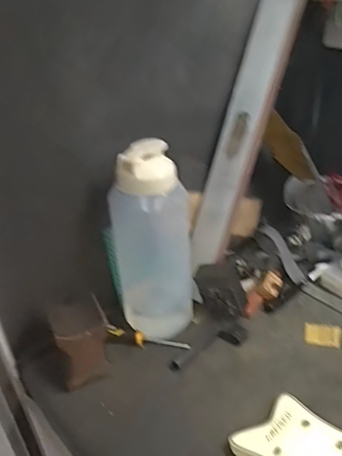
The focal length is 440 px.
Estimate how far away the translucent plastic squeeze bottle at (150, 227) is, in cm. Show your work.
Edges: (145, 138), (155, 340)
Real span ≈ 26.2 cm
Span in pixels = sqrt((155 - 145)^2 + (340 - 138)^2) = 202 px
Depth = focal length * real span / span in pixels = 440 * 26.2 / 202 = 57.1 cm
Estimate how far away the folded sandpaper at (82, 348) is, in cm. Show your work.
Edges: (71, 301), (94, 381)
Real span ≈ 10.3 cm
Span in pixels = sqrt((94 - 71)^2 + (381 - 301)^2) = 83 px
Depth = focal length * real span / span in pixels = 440 * 10.3 / 83 = 54.6 cm
